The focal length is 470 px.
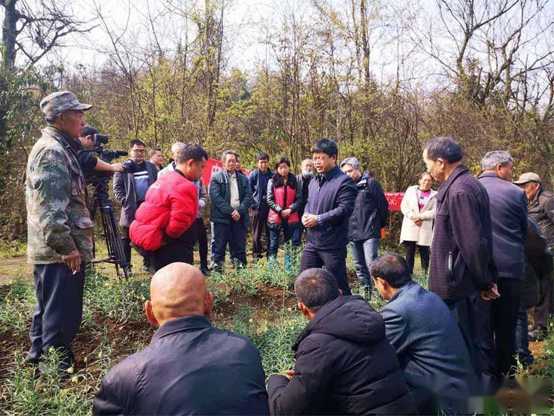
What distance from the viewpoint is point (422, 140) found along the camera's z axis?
11471 mm

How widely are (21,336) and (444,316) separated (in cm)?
345

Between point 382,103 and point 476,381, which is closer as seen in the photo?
point 476,381

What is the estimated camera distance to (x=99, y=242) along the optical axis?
31.8 feet

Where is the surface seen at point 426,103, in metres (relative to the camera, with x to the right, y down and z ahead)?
(3.75, -2.63, 11.83)

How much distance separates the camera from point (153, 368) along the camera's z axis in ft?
5.29

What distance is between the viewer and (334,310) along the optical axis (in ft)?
7.43

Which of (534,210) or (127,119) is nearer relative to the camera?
(534,210)

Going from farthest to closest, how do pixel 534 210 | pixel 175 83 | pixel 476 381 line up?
pixel 175 83 > pixel 534 210 > pixel 476 381

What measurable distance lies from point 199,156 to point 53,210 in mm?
1397

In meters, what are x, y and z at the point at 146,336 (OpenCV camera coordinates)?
(-1.15, 1.13, 4.16)

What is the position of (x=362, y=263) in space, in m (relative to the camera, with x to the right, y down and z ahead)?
(1.15, 0.74, 6.35)

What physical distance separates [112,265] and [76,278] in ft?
15.4

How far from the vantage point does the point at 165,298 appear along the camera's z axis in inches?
72.4

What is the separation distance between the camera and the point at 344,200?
4.63m

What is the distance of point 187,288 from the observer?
1858 mm

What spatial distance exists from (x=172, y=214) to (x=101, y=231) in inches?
256

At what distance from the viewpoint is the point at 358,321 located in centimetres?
218

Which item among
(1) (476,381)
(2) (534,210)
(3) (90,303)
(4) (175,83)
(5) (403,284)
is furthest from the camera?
(4) (175,83)

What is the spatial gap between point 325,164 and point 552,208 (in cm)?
298

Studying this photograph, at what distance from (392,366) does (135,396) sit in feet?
3.95

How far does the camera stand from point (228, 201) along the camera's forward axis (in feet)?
22.8

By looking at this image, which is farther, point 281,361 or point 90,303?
point 90,303
